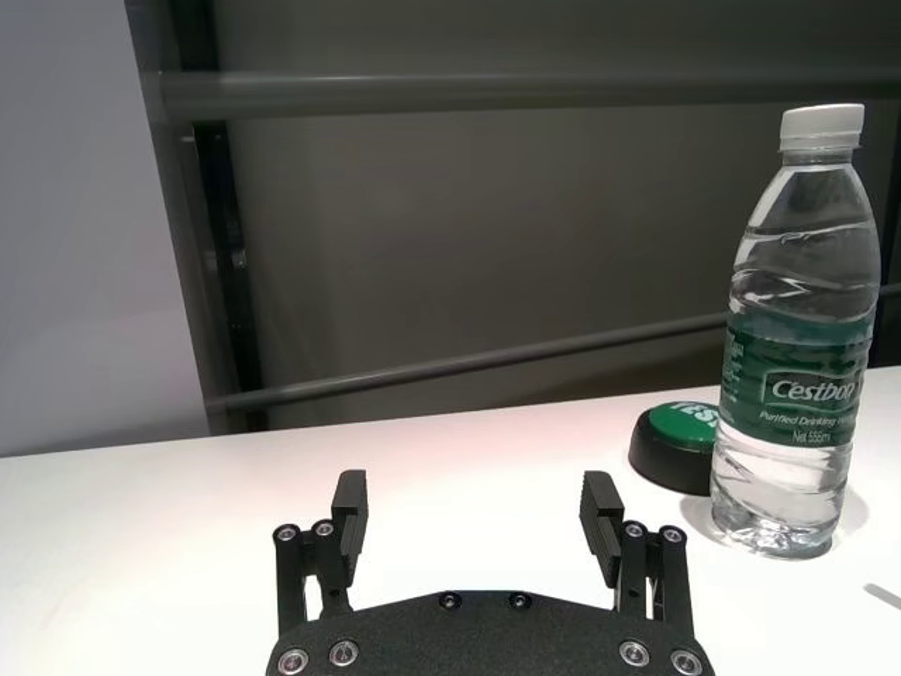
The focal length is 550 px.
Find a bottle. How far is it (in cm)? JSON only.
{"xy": [805, 278], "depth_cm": 24.3}
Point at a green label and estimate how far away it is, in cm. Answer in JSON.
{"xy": [790, 395], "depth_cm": 25.6}
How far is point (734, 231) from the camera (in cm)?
100.1
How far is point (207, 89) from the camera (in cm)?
51.4
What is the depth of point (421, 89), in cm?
57.8
